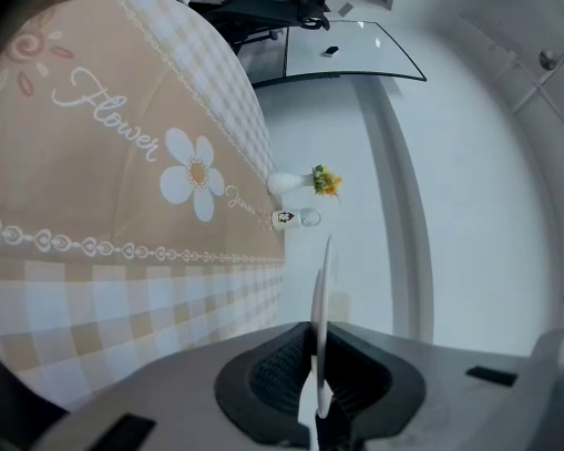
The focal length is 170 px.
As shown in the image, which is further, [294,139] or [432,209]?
[294,139]

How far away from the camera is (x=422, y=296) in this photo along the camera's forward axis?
2.042 ft

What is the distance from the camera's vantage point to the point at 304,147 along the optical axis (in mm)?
1038

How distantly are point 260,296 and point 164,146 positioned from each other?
0.490 m

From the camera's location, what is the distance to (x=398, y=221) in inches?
31.13

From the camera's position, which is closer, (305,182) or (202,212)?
(202,212)

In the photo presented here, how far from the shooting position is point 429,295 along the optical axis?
0.571 metres

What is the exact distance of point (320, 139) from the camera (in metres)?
1.027

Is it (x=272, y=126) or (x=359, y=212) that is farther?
(x=272, y=126)

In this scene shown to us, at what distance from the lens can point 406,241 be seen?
0.755 metres

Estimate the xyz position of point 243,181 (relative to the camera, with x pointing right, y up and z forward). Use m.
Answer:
(-0.120, 0.136, 0.512)

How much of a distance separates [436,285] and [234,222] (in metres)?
0.880

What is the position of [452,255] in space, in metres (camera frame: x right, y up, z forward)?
(0.810, -0.135, 0.547)

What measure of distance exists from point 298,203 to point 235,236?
0.579 meters

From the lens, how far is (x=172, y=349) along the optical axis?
19.6 cm

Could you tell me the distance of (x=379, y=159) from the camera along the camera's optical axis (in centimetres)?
89.9

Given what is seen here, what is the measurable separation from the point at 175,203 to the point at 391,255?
92.6 cm
